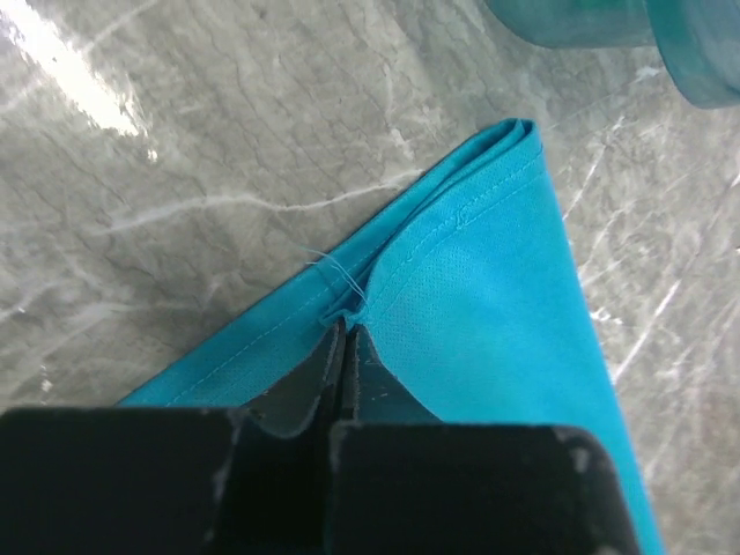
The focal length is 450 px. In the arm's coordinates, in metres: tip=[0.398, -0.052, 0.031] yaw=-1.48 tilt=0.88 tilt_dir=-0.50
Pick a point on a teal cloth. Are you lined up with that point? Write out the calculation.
Teal cloth: pixel (474, 312)
Going straight down, the gripper lands at: (330, 324)
Error right in the picture ≈ 0.067 m
Error up in the picture ≈ -0.004 m
Picture right, in the arm's axes = (cos(yaw), sin(yaw)) = (cos(-1.48), sin(-1.48)) = (0.091, -0.996)
Picture up, in the arm's axes = (-sin(yaw), cos(yaw)) = (0.996, 0.091)
Move = error right × picture right + error up × picture up = 0.067 × (0.091, -0.996) + (-0.004) × (0.996, 0.091) = (0.002, -0.067) m
Target = tip + move = (0.398, -0.052) + (0.002, -0.067) = (0.400, -0.119) m
Length of the move = √(0.002² + (-0.067)²) = 0.067 m
Lined up (within 0.02 m)? 0.067 ≥ 0.02, so no
